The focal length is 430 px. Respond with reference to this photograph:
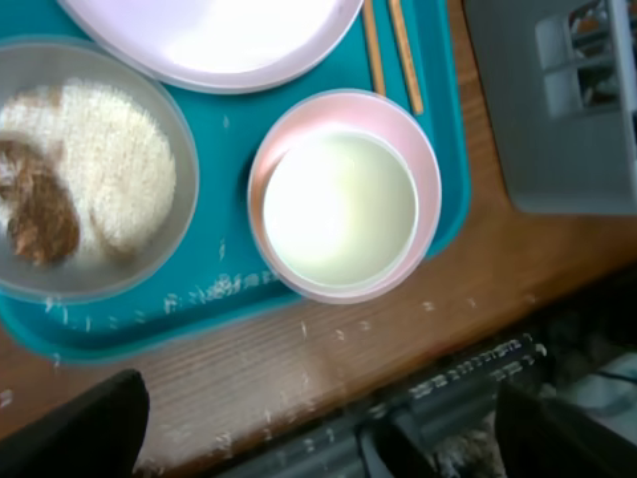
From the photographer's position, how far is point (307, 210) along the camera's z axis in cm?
28.1

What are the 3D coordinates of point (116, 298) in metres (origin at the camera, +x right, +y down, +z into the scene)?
(-0.121, 0.035, 0.258)

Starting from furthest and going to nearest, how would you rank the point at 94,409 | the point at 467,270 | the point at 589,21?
the point at 467,270
the point at 589,21
the point at 94,409

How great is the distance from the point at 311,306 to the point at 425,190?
0.111 metres

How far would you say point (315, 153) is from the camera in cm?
27.0

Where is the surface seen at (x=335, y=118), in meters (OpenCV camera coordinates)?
(0.010, -0.070, 0.253)

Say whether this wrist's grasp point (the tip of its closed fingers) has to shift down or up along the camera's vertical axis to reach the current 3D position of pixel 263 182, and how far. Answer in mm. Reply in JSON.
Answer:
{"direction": "up", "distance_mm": 65}

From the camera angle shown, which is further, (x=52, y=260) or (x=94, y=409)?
(x=52, y=260)

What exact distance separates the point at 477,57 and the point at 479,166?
0.080 m

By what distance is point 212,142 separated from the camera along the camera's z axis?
10.32 inches

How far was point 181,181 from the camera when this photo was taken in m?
0.238

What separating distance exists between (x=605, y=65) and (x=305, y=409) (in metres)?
0.290

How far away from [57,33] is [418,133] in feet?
0.669

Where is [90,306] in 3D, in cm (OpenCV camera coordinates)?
(-13.4, 3.9, 25.4)

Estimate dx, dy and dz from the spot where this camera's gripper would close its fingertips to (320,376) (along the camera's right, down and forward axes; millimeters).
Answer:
(1, 66, 218)

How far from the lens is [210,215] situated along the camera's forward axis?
0.879 feet

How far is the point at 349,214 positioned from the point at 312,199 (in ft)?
0.087

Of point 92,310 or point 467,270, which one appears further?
point 467,270

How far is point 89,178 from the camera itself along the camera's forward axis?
22.9cm

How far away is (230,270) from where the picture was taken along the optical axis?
0.277m

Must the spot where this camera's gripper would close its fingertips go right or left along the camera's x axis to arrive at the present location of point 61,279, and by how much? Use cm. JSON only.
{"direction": "left", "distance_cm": 13.0}

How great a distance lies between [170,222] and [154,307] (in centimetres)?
6.1

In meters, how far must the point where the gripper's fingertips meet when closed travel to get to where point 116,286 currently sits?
0.163

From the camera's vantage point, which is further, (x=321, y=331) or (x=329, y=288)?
(x=321, y=331)

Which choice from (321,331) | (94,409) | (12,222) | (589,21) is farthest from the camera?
(321,331)

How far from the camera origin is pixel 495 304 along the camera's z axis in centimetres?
35.4

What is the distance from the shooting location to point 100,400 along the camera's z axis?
0.081 metres
